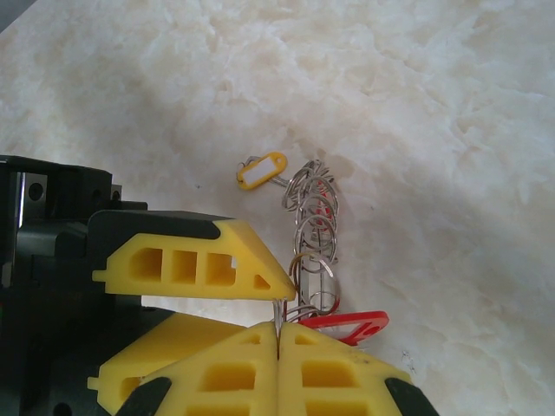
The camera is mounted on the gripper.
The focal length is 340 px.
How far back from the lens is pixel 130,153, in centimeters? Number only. 36.3
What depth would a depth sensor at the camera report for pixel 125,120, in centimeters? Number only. 37.9
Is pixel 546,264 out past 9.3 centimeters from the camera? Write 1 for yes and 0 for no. 1
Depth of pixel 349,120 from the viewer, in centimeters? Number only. 30.3
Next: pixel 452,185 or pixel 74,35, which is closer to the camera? pixel 452,185
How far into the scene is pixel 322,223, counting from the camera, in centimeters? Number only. 27.8
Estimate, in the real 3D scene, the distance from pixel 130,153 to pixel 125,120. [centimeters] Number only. 4.6
